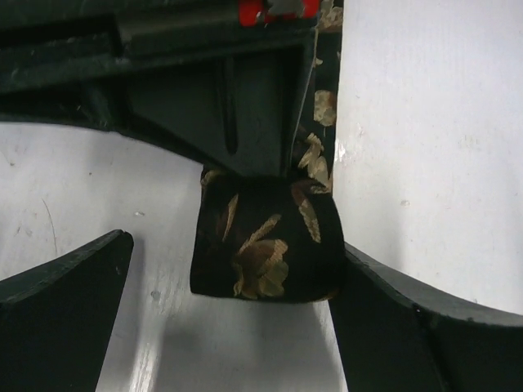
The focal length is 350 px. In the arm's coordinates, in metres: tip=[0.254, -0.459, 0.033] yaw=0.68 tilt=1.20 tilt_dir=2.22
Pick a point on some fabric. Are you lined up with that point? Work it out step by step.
Fabric: at (270, 252)
Going straight down, the gripper lands at: (223, 240)
Gap right in the picture: about 0.016 m
Gap up in the picture: about -0.009 m
Picture right, in the arm's axes = (cos(yaw), sin(yaw)) = (cos(0.68), sin(0.68)) = (0.778, 0.629)
Picture up, in the arm's axes = (-sin(yaw), cos(yaw)) = (-0.629, 0.778)
Move = gap right * picture right + gap up * picture up = 0.016 * (0.778, 0.629) + (-0.009) * (-0.629, 0.778) = (0.018, 0.003) m
Target = tip + move = (0.254, -0.459) + (0.018, 0.003) = (0.272, -0.456) m
Length of the move = sqrt(0.018^2 + 0.003^2) = 0.018 m
Lined up (within 0.02 m)? 0.018 < 0.02, so yes
